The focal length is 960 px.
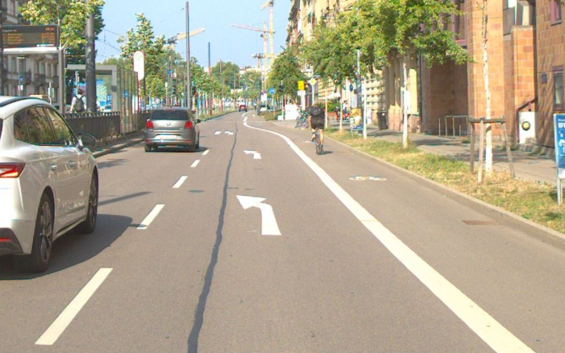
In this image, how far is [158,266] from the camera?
31.0 ft

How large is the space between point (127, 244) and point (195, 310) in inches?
140

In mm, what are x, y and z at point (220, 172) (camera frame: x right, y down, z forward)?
(-1432, -89, 22123)

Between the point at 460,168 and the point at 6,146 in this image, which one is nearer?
the point at 6,146

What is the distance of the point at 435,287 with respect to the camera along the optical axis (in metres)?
8.51

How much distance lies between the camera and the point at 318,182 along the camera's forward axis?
19.8 meters

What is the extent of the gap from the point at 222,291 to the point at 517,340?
2.59 m

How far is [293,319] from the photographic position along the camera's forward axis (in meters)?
7.13

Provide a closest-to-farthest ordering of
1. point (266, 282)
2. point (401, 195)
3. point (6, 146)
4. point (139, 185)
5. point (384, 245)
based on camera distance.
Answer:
1. point (6, 146)
2. point (266, 282)
3. point (384, 245)
4. point (401, 195)
5. point (139, 185)

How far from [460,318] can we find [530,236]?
16.6ft

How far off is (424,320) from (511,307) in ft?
2.61

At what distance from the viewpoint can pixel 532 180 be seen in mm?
17474

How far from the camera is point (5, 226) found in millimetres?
7609

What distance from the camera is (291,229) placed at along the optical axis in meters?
12.4

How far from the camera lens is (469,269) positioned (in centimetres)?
948

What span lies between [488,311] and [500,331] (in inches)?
31.0

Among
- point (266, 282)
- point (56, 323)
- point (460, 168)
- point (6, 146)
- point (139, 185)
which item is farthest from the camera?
point (460, 168)

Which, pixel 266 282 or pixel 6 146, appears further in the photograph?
pixel 266 282

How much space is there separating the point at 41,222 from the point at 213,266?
1728 mm

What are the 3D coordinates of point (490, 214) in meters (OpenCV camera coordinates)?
(3.07, 0.53, 14.43)

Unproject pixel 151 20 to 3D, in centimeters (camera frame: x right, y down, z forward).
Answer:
(-691, -783, 4989)

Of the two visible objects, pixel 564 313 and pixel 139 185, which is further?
pixel 139 185

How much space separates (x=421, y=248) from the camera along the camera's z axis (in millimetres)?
10910
